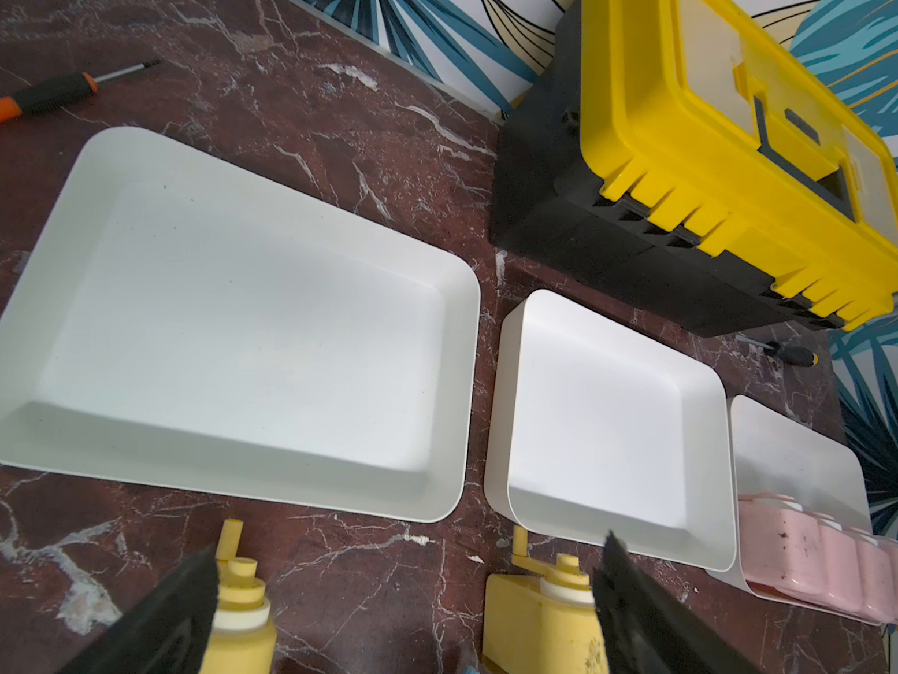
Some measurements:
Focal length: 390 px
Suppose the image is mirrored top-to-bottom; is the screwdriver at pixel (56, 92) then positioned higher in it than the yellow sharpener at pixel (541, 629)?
No
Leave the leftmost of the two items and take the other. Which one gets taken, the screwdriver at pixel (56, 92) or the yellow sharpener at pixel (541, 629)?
The yellow sharpener
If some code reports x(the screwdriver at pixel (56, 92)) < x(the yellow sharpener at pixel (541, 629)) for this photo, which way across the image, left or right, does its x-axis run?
Right
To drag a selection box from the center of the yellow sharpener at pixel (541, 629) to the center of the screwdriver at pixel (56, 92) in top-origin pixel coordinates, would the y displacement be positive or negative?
Negative
